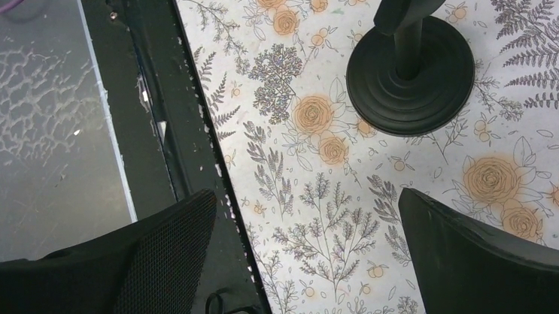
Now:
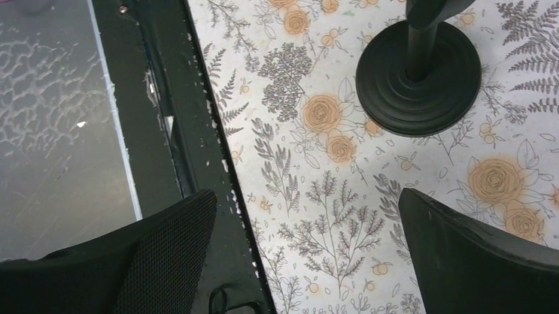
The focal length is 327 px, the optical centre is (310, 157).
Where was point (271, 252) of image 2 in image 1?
[267, 256]
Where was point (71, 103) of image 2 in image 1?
[66, 111]
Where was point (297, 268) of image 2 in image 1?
[292, 272]
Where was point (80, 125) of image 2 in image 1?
[75, 133]
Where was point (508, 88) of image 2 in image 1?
[503, 83]
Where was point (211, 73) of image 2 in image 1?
[202, 77]
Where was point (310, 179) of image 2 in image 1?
[303, 182]
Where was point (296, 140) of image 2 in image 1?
[288, 143]
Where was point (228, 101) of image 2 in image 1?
[219, 105]
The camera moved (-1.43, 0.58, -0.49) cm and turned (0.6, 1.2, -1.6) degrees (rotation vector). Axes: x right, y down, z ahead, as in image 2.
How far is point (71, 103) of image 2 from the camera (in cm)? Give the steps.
Match in image 1: (66, 111)
Lens distortion: small
With the camera's turn undone = (66, 111) rotated by (-0.6, -1.2, 1.6) degrees = (57, 107)
Shift in x = 57 - 71 = -14 px
Pixels from centre = 57 - 310 = -253 px
Depth = (focal length × move right - pixels from centre × move ahead) / shift = (327 × (-1.43) - (-253) × (-0.49)) / (-14) = (-467.61 - 123.97) / (-14) = -591.58 / (-14) = 42.3 cm
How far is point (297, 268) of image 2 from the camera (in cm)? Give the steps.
Match in image 1: (292, 272)
Lens distortion: small
With the camera's turn undone = (292, 272) rotated by (-0.6, -1.2, 1.6) degrees = (282, 275)
Shift in x = 282 - 297 = -15 px
Pixels from centre = 282 - 310 = -28 px
Depth = (focal length × move right - pixels from centre × move ahead) / shift = (327 × (-1.43) - (-28) × (-0.49)) / (-15) = (-467.61 - 13.72) / (-15) = -481.33 / (-15) = 32.1 cm
